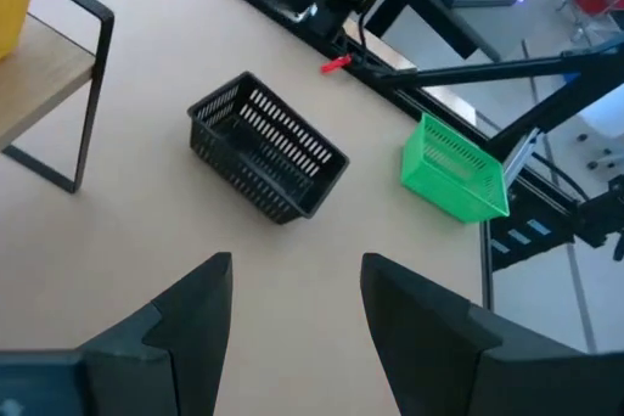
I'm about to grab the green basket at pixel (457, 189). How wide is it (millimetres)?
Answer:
That'd be about 163 mm.
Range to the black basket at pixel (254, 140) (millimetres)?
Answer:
That's 473 mm.
